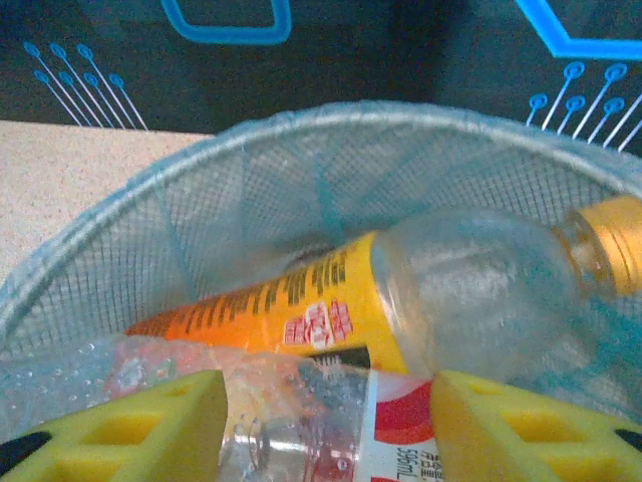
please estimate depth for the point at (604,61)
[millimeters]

363

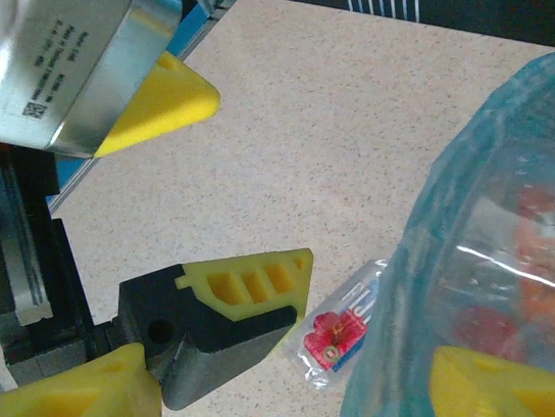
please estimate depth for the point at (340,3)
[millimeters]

612

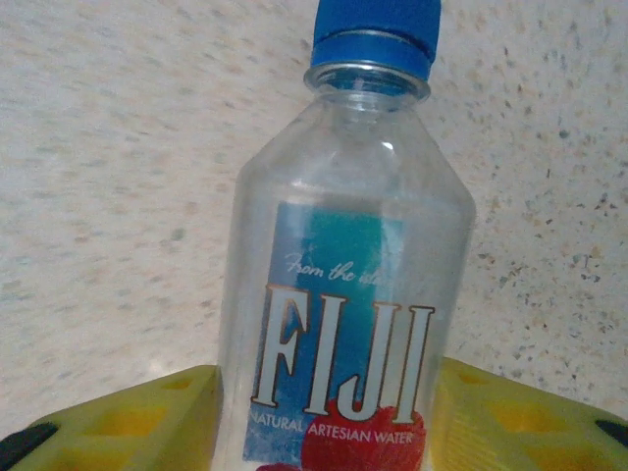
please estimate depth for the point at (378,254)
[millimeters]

73

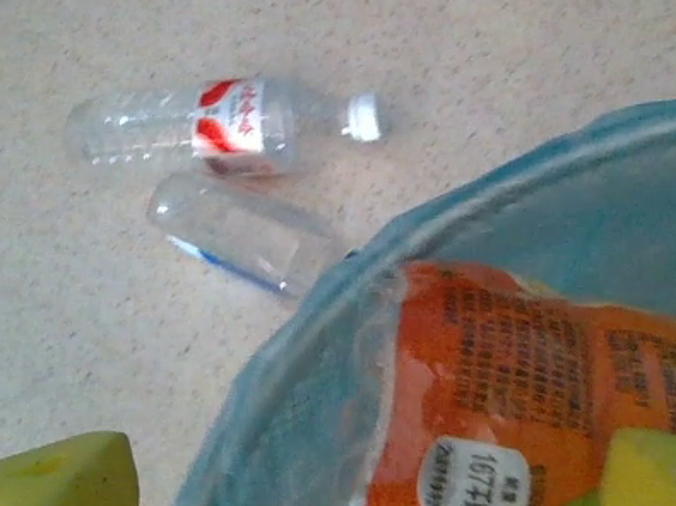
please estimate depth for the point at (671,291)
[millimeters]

194

